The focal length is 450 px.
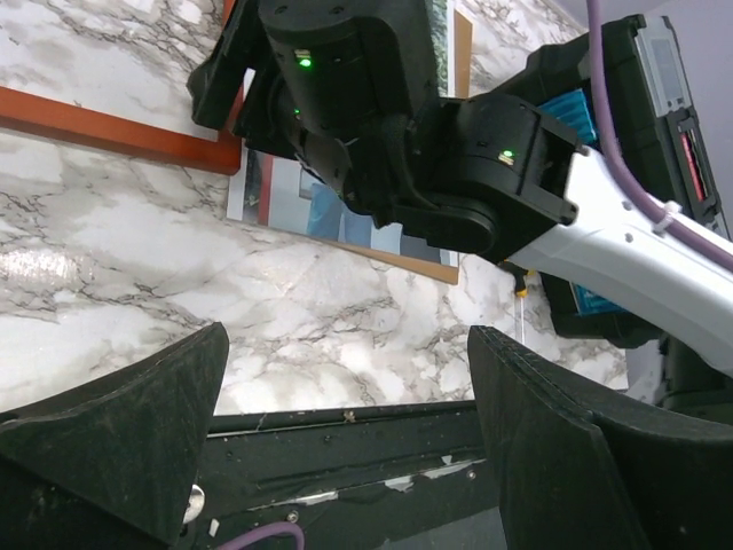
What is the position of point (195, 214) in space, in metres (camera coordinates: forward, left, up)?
(0.385, 0.150, 0.056)

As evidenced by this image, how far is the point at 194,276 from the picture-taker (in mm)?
378

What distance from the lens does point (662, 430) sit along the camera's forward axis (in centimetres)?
6.3

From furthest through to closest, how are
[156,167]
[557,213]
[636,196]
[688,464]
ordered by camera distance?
[156,167] → [636,196] → [557,213] → [688,464]

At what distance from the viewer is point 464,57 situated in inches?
25.48

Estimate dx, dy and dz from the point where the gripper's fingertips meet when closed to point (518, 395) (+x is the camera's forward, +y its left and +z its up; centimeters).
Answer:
(-4.9, -4.0, -0.7)

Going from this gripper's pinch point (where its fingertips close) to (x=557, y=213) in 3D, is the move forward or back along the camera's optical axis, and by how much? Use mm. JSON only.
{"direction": "forward", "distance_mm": 72}

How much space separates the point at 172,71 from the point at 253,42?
14.5cm

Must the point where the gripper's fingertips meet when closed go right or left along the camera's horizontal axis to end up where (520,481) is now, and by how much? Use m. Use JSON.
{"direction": "right", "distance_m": 0.040}

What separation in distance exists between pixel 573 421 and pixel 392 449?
0.43 metres

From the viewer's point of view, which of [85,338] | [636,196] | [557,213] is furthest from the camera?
[85,338]

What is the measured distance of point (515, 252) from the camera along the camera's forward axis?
25.3cm

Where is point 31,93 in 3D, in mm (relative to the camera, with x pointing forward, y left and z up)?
(324, 247, 136)

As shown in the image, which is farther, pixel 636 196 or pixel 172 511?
pixel 636 196

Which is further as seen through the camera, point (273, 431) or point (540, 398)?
point (273, 431)

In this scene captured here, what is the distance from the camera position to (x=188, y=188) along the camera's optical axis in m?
0.38

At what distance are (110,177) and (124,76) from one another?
88 millimetres

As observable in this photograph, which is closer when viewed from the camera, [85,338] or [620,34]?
[85,338]

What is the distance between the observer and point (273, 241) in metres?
0.43

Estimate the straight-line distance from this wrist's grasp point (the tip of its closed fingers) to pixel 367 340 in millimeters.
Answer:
332

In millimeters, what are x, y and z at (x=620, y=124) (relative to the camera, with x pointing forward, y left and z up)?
(529, -299, 186)

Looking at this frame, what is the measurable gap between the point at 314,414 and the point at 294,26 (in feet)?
1.11

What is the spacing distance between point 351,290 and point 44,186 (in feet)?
0.91

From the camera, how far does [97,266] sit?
33.6 centimetres

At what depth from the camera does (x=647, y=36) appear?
0.52 meters

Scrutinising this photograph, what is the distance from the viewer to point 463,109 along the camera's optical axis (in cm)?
24.3

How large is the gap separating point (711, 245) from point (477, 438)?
15.22 inches
